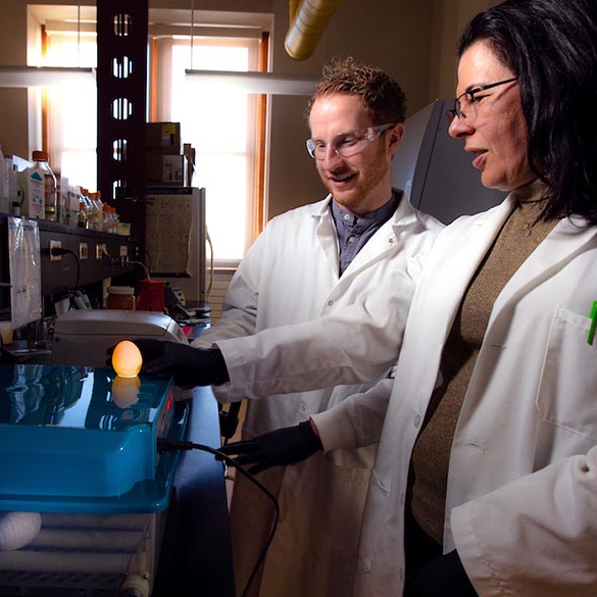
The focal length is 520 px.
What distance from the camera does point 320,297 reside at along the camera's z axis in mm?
1418

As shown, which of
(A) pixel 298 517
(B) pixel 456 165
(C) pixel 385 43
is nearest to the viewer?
(A) pixel 298 517

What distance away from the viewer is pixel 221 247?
5456 millimetres

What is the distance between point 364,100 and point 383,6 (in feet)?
14.6

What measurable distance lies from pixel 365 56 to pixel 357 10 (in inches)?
16.5

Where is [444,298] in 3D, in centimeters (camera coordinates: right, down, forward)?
(27, 0, 99)

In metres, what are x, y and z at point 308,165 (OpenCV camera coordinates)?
(0.10, -1.30, 5.18)

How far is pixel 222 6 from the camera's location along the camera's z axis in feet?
16.3

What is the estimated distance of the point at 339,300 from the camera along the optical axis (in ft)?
4.43

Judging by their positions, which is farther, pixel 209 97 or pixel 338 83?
pixel 209 97

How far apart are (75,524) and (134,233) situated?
2.95 metres

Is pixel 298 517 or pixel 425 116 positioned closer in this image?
pixel 298 517

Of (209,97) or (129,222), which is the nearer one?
(129,222)

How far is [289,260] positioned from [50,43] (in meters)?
5.05

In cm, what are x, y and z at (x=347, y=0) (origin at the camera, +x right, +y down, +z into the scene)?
(46, -283, 506)

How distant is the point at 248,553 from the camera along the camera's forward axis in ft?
4.41

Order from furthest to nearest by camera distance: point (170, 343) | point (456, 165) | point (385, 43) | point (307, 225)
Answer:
point (385, 43) > point (456, 165) > point (307, 225) > point (170, 343)

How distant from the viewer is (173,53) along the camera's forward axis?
5272 mm

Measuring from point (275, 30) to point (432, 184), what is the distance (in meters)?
2.69

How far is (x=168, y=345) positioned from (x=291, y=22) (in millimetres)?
4117

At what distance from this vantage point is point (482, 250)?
3.24ft

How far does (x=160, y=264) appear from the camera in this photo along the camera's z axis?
3732mm

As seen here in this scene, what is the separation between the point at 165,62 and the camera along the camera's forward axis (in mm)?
5236
